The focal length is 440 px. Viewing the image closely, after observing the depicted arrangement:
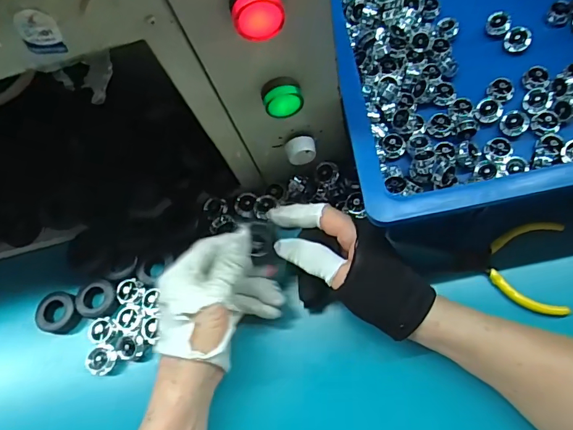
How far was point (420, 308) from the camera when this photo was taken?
12.83 inches

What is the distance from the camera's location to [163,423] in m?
0.320

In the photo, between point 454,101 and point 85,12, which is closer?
point 85,12

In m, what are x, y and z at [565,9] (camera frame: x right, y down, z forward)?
(0.289, -0.212, 0.432)

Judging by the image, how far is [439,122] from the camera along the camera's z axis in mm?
420

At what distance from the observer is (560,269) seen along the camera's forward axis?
37.2 cm

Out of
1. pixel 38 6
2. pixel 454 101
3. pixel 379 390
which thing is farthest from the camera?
pixel 454 101

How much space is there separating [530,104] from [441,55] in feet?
0.327

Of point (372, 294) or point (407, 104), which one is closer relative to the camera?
point (372, 294)

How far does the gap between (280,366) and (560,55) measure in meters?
0.420

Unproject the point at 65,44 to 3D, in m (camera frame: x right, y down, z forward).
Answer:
(-0.116, -0.090, 0.245)

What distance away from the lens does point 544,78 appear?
16.15 inches

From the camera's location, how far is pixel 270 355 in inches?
16.17

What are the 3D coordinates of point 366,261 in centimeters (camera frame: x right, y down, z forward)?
(6.1, 3.5, 33.1)

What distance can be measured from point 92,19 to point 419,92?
30.5cm

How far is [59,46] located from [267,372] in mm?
305

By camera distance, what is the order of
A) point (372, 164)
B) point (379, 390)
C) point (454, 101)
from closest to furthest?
point (372, 164) → point (379, 390) → point (454, 101)

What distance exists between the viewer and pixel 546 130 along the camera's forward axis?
0.394m

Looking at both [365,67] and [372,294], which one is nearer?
[372,294]

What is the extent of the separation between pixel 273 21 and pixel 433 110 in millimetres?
249

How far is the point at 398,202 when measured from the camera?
0.996 feet

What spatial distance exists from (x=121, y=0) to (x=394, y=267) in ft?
0.801

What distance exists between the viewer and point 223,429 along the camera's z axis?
400 mm
